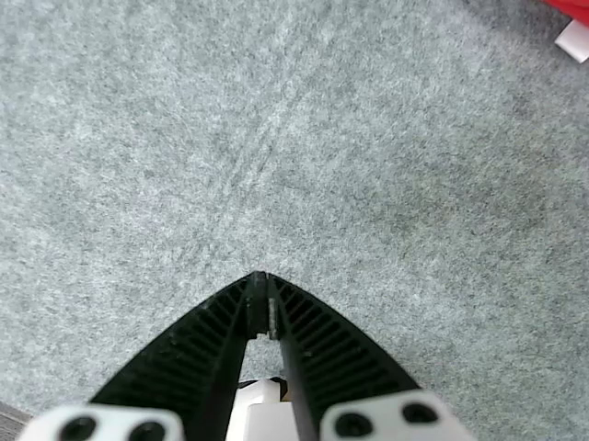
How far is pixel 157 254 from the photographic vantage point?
19.7 cm

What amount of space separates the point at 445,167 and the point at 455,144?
1.0 cm

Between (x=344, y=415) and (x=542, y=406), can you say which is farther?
(x=542, y=406)

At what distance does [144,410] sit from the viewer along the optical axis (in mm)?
76

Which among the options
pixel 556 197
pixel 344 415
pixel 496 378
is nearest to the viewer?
pixel 344 415

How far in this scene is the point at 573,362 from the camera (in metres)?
0.21

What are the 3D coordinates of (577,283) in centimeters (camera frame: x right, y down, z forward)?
(13.9, 3.2, 19.7)

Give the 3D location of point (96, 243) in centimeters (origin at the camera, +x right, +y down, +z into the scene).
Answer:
(-8.7, 1.3, 19.6)

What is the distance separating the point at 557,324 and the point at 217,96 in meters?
0.19

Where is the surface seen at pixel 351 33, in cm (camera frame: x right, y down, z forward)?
(2.7, -7.2, 16.6)

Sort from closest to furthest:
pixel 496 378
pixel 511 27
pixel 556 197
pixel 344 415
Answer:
pixel 344 415 < pixel 511 27 < pixel 556 197 < pixel 496 378

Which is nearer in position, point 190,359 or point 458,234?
point 190,359

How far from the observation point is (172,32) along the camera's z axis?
16.7cm

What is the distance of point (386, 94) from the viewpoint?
0.566 ft

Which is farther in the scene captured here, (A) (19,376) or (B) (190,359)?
(A) (19,376)

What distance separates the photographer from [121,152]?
183 mm

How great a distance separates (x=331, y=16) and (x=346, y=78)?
0.02 metres

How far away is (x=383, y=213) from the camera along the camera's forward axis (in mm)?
188

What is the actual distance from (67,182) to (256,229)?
0.284ft

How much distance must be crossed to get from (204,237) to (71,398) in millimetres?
121

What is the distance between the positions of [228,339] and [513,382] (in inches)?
7.19

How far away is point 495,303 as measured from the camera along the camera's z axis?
0.20 m

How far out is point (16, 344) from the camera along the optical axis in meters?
0.21
